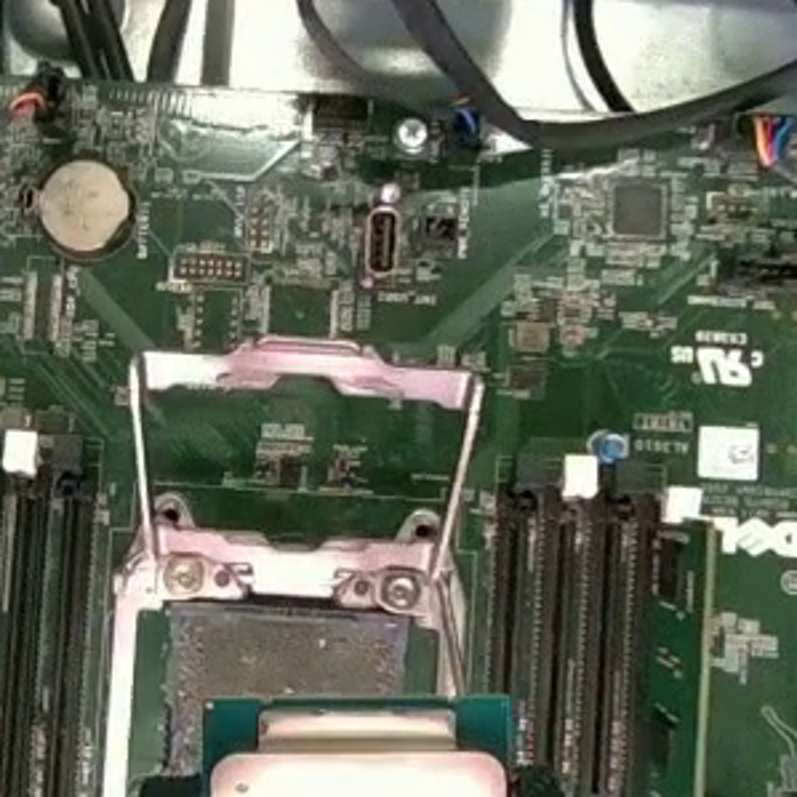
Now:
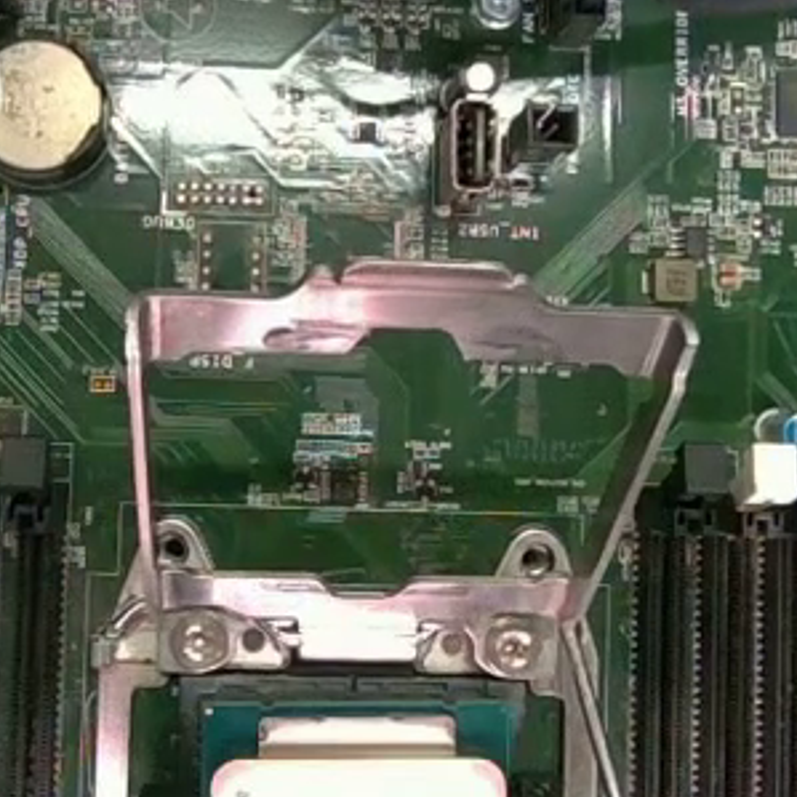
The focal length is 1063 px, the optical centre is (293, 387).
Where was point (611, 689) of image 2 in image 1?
[475, 623]
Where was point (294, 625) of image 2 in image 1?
[249, 569]
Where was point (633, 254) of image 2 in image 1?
[503, 317]
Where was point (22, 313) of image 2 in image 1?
[71, 348]
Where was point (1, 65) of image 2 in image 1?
[61, 177]
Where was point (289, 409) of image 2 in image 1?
[253, 420]
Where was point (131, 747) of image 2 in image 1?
[136, 650]
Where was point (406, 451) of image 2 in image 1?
[334, 452]
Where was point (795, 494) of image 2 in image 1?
[594, 491]
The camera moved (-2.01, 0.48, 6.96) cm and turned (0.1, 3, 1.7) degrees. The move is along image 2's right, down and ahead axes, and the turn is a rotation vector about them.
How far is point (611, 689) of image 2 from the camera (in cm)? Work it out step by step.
Same point in image 1: (475, 623)
Lens distortion: small
Corrected for the turn = (475, 623) rotated by (-0.1, -3, -1.7) degrees = (425, 618)
Shift in x = 425 - 611 = -186 px
Pixels from centre = 425 - 293 = 132 px
Depth = (focal length × move right - pixels from centre × move ahead) / shift = (1063 × (-2.01) - 132 × 6.96) / (-186) = (-2136.63 - 918.72) / (-186) = -3055.35 / (-186) = 16.4 cm
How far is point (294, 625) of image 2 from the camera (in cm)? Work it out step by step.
Same point in image 1: (249, 569)
Lens distortion: small
Corrected for the turn = (249, 569) rotated by (-0.1, -3, -1.7) degrees = (199, 574)
Shift in x = 199 - 294 = -95 px
Pixels from centre = 199 - 293 = -94 px
Depth = (focal length × move right - pixels from centre × move ahead) / shift = (1063 × (-2.01) - (-94) × 6.96) / (-95) = (-2136.63 - (-654.24)) / (-95) = -1482.39 / (-95) = 15.6 cm
